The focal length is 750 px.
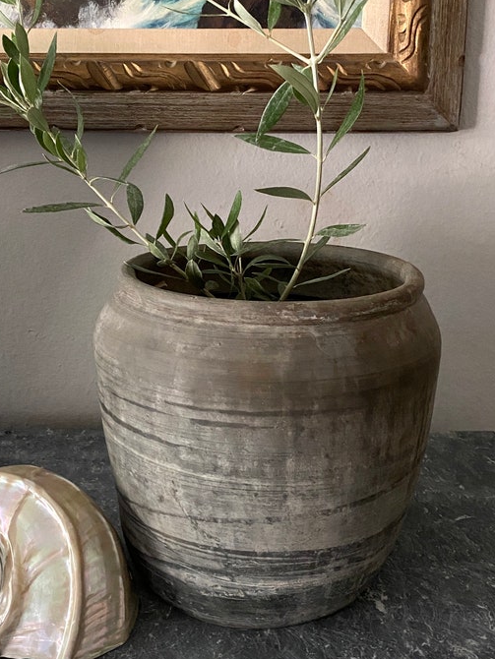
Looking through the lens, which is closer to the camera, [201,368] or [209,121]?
[201,368]

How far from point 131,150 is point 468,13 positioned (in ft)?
1.08

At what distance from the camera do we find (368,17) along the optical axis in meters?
0.65

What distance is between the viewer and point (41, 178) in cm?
71

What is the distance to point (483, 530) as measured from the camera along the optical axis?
622mm

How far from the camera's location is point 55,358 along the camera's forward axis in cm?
77

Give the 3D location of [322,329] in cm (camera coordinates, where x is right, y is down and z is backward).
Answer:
(4, 0, -43)

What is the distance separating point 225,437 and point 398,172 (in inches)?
15.1

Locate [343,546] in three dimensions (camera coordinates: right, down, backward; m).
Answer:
(0.06, 0.13, -0.48)

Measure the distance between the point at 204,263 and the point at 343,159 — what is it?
0.69 feet

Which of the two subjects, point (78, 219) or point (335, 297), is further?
point (78, 219)

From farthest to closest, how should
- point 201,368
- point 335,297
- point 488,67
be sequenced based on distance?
1. point 488,67
2. point 335,297
3. point 201,368

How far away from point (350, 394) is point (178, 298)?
0.12 metres

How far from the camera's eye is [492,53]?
26.7 inches

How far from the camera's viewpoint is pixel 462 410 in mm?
798

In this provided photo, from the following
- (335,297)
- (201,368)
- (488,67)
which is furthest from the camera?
(488,67)

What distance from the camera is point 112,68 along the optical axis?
2.11 ft

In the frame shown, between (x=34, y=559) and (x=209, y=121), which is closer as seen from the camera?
(x=34, y=559)

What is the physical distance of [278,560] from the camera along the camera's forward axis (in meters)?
0.47

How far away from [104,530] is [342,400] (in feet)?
0.59

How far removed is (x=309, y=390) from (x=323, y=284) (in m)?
0.17

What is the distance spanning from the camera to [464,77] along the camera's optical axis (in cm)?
68

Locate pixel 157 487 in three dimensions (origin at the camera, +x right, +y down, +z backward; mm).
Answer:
(-55, 96, -465)
